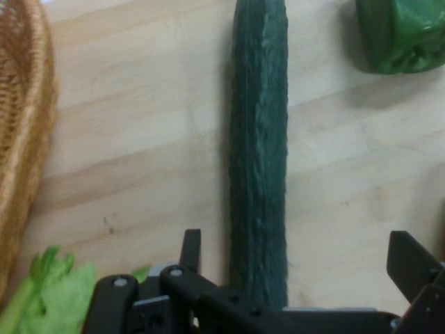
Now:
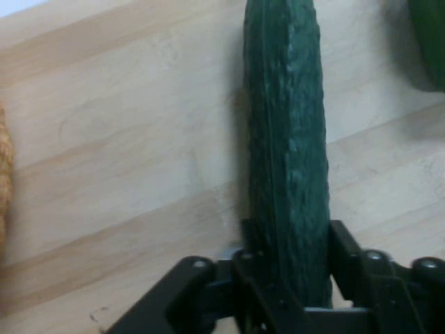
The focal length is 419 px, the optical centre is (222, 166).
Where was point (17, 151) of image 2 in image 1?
[58, 96]
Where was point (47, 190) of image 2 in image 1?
[79, 126]
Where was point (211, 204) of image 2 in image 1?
[201, 144]
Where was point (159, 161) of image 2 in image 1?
[164, 110]
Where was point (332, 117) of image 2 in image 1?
[295, 87]
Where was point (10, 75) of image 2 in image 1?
[57, 41]
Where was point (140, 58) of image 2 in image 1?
[155, 35]
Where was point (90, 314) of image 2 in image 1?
[103, 218]
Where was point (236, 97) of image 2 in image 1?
[225, 68]
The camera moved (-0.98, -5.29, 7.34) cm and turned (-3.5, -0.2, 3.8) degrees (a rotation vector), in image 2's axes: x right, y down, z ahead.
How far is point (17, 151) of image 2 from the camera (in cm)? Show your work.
Same point in image 1: (58, 96)
Lens distortion: small
With the camera's turn undone = (58, 96) rotated by (3.5, 0.2, -3.8) degrees = (53, 81)
Parallax in y = 81 - 151 = -70 px
Pixels from centre = 81 - 166 = -85 px
Depth = (focal length × move down - pixels from centre × move ahead) / parallax = (419 × (-5.29) - (-85) × 7.34) / (-70) = (-2216.51 - (-623.9)) / (-70) = -1592.61 / (-70) = 22.8 cm
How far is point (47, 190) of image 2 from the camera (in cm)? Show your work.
Same point in image 1: (79, 126)
Lens distortion: small
With the camera's turn undone = (79, 126) rotated by (3.5, 0.2, -3.8) degrees = (76, 110)
Parallax in y = 110 - 190 = -80 px
Pixels from centre = 110 - 166 = -56 px
Depth = (focal length × move down - pixels from centre × move ahead) / parallax = (419 × (-5.29) - (-56) × 7.34) / (-80) = (-2216.51 - (-411.04)) / (-80) = -1805.47 / (-80) = 22.6 cm
